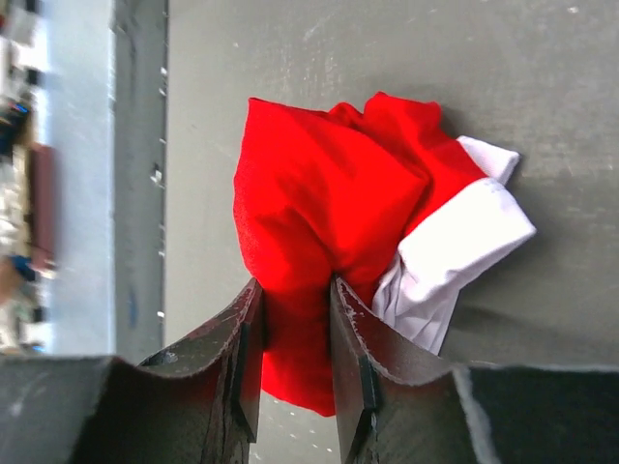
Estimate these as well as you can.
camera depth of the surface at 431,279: 11.5 cm
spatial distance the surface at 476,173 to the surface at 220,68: 19.5 cm
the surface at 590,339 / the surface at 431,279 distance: 4.6 cm
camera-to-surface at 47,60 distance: 62.3 cm
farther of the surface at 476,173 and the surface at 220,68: The surface at 220,68
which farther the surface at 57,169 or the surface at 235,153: The surface at 57,169
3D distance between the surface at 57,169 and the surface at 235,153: 49.7 cm
